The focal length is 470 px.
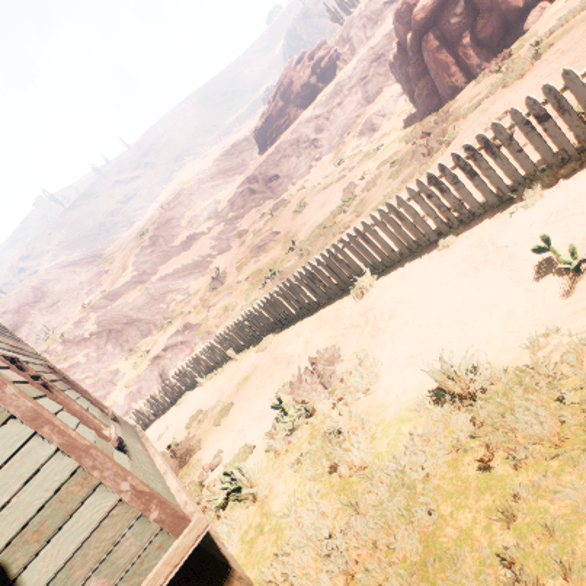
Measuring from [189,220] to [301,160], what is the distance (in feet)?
48.2

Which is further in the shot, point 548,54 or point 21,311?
point 21,311

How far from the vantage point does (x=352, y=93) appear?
44.5 m

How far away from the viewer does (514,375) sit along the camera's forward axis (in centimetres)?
346

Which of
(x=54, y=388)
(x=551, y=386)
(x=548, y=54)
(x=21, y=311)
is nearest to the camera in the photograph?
(x=551, y=386)

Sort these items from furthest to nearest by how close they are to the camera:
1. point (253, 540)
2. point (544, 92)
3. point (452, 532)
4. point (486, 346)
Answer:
point (544, 92), point (253, 540), point (486, 346), point (452, 532)

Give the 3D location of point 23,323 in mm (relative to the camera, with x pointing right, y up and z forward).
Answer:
(-33096, -4078, 59561)

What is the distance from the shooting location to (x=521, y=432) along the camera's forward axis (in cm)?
307

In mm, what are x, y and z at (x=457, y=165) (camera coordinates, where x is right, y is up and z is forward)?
(2410, 1835, 6825)

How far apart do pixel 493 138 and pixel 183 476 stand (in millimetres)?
7865

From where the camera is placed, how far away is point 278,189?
45276 millimetres

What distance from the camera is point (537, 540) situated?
7.89 ft

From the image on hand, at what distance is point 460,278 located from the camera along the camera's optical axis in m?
6.00

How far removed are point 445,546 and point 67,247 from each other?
83.9 metres

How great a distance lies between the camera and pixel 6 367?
15.3ft

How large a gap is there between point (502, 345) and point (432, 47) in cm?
2078

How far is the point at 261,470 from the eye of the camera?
572 cm

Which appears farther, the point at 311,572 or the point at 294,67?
the point at 294,67

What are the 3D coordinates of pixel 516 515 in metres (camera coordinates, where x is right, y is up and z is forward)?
(1.36, -1.35, 2.63)

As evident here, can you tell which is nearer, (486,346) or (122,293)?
(486,346)

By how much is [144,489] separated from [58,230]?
86.7m

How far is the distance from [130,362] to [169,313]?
551cm

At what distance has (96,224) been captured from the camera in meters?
80.3
